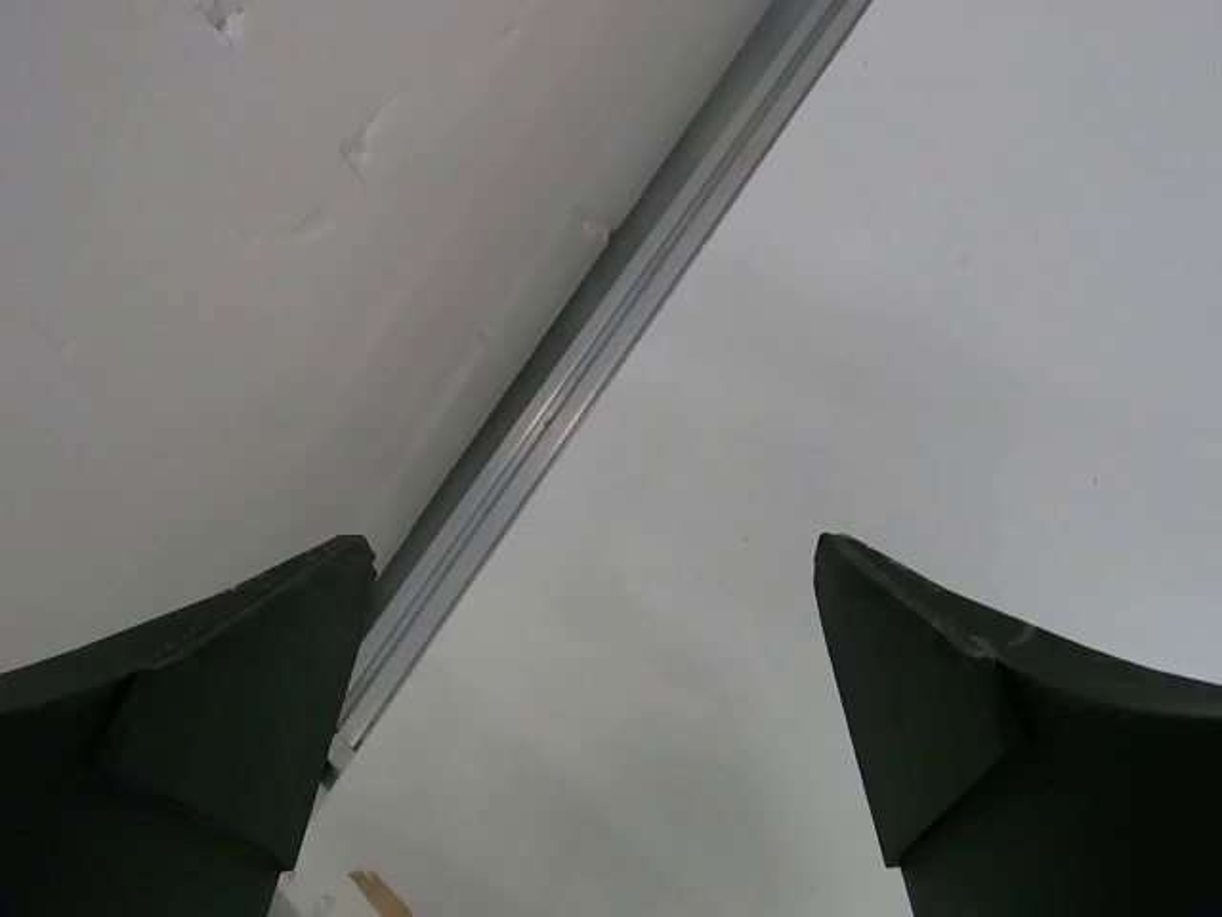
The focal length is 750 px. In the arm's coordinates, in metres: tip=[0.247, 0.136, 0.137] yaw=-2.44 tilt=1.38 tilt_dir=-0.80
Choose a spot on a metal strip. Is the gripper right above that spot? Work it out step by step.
Metal strip: pixel (516, 469)
Going straight down, the gripper lands at: (719, 675)
Offset right in the image ~ -0.086 m
Offset up in the image ~ 0.098 m
Image right, in the arm's axes = (cos(yaw), sin(yaw)) = (cos(-2.44), sin(-2.44)) = (-0.764, -0.645)
Image up, in the arm's axes = (-sin(yaw), cos(yaw)) = (0.645, -0.764)
Move = offset right * image right + offset up * image up = -0.086 * (-0.764, -0.645) + 0.098 * (0.645, -0.764) = (0.129, -0.019) m
Goal = tip + move = (0.247, 0.136) + (0.129, -0.019) = (0.376, 0.117) m
Length of the move = sqrt(0.129**2 + (-0.019)**2) = 0.130 m
Lined up (within 0.02 m)? 0.130 >= 0.02, so no
